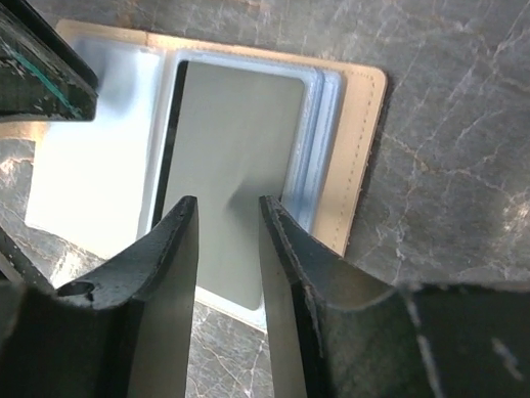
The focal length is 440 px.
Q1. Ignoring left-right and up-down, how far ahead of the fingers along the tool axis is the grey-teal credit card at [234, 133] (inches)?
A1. 1.1in more.

